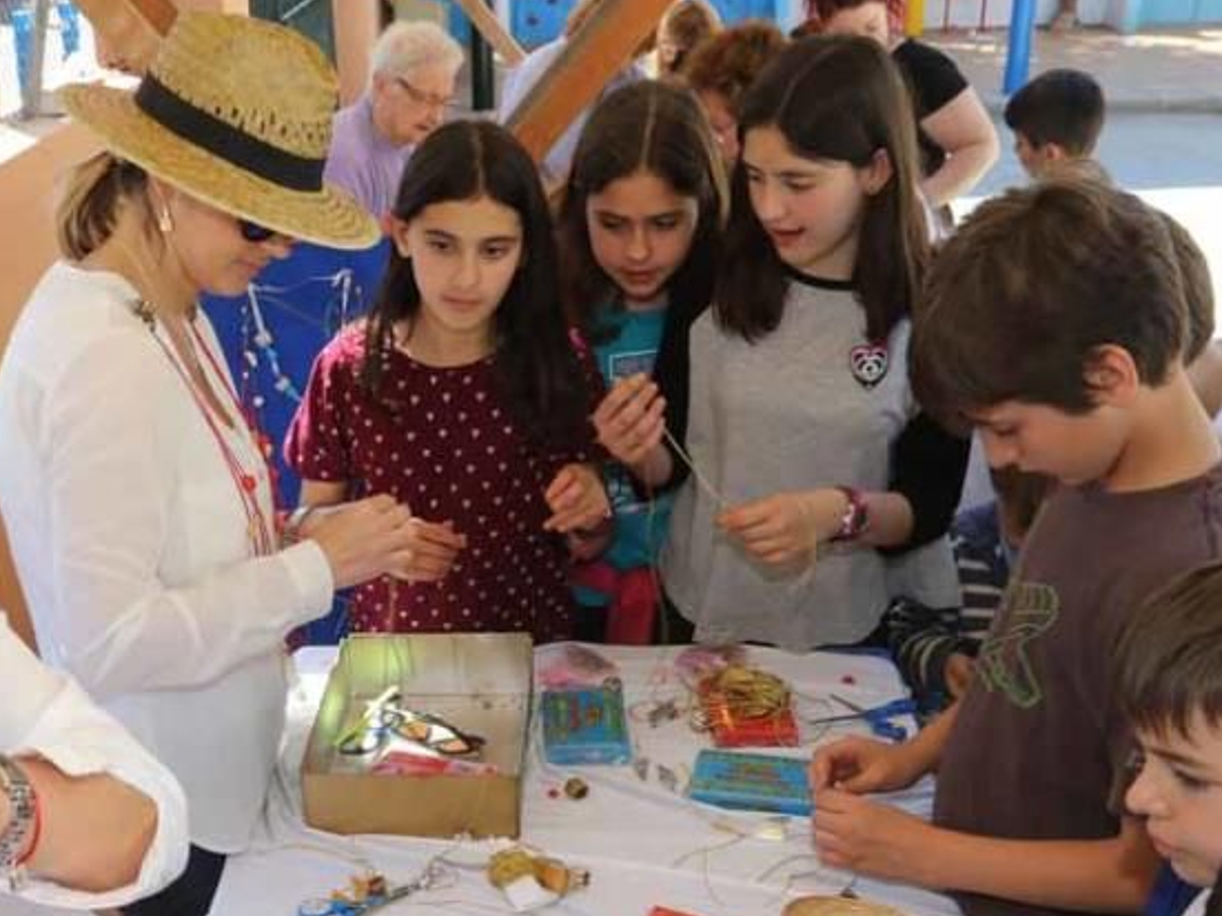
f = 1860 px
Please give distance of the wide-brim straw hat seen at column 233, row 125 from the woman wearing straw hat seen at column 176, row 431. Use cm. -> 30.5 centimetres
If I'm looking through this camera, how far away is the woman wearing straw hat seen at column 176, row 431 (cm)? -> 189.3 centimetres
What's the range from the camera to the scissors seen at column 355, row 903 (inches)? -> 73.8 inches
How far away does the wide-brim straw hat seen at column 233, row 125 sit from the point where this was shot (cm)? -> 183.0 centimetres
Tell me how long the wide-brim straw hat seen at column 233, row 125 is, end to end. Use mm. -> 340 millimetres
